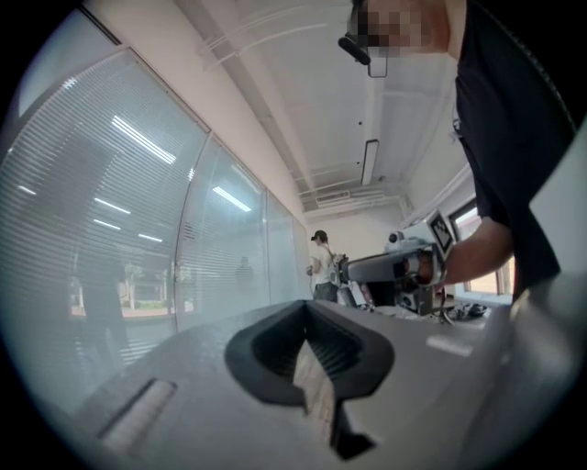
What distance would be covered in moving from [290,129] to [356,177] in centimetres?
243.0

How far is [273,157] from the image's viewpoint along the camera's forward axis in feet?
8.563

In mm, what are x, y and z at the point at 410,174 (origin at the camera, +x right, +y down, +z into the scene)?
(3453, -1745, 3282)

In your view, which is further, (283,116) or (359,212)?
(359,212)

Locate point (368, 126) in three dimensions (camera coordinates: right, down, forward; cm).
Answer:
(144.0, -211.9, 216.0)

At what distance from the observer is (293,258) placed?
8.392ft

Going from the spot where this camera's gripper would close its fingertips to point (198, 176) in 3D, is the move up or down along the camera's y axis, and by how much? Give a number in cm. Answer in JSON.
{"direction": "up", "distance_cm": 49.2}

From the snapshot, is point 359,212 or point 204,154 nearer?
point 204,154

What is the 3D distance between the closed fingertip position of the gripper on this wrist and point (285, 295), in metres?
2.030

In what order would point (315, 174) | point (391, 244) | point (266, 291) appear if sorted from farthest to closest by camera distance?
1. point (315, 174)
2. point (266, 291)
3. point (391, 244)

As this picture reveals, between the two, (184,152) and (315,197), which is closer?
(184,152)

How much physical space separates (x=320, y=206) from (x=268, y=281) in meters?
3.020

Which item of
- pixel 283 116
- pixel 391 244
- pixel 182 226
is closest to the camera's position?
pixel 391 244

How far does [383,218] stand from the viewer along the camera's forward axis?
375.7cm

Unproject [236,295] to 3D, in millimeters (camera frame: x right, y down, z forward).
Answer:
(-508, 534, 1071)

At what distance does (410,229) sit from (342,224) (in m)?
4.101

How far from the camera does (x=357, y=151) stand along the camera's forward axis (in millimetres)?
2902

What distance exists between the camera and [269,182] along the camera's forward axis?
2189 mm

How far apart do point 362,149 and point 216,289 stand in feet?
12.368

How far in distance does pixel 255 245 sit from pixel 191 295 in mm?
883

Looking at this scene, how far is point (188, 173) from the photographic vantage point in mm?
820

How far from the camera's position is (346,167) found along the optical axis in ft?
11.173

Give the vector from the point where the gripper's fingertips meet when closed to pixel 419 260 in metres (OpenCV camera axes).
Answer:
(0.164, -0.015, 0.042)

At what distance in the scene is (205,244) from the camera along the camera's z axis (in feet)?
2.991

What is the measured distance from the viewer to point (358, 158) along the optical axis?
3094 millimetres

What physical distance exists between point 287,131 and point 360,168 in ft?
7.347

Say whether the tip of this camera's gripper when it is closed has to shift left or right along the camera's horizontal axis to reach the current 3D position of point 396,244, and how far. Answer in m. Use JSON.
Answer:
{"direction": "right", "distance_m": 0.164}
